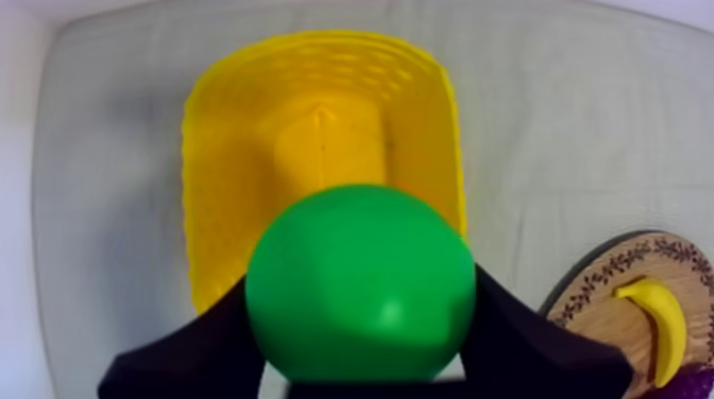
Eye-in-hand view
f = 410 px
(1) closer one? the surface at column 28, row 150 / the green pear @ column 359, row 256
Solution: The green pear @ column 359, row 256
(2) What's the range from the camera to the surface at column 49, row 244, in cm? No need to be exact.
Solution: 37 cm
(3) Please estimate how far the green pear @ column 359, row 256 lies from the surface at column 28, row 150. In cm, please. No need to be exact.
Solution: 49 cm
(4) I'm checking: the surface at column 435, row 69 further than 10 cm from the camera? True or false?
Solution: True
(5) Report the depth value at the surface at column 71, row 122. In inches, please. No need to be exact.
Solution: 15 in
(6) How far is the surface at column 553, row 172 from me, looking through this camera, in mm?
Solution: 390 mm
